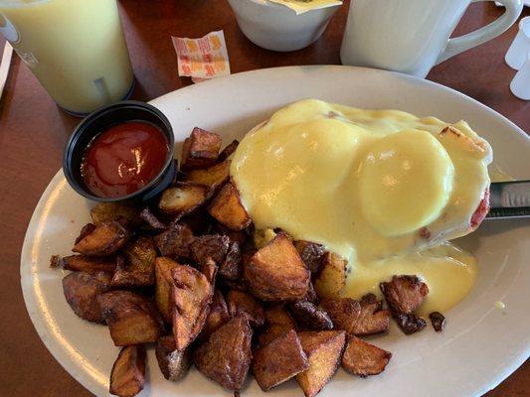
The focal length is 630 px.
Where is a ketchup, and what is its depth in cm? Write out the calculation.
Position in the image: (124, 159)
Endpoints: (85, 183), (163, 134)
Size in the image = √((163 − 85)² + (183 − 134)²) = 92 px
Physical size ≈ 5.4 cm
Depth = focal length × physical size / size in the image = 630 × 5.4 / 92 = 37.0 cm
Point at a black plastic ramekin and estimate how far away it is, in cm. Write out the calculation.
Position in the image: (102, 125)
Endpoints: (63, 158), (172, 135)
Size in the image = √((172 − 63)² + (158 − 135)²) = 111 px
Physical size ≈ 6.6 cm
Depth = focal length × physical size / size in the image = 630 × 6.6 / 111 = 37.5 cm
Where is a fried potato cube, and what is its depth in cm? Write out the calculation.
Position in the image: (189, 304)
Endpoints: (183, 349), (192, 267)
Size in the image = √((192 − 183)² + (349 − 267)²) = 82 px
Physical size ≈ 4.2 cm
Depth = focal length × physical size / size in the image = 630 × 4.2 / 82 = 32.3 cm
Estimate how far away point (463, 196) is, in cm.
35.1
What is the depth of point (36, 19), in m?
0.359
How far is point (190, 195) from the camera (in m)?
0.365
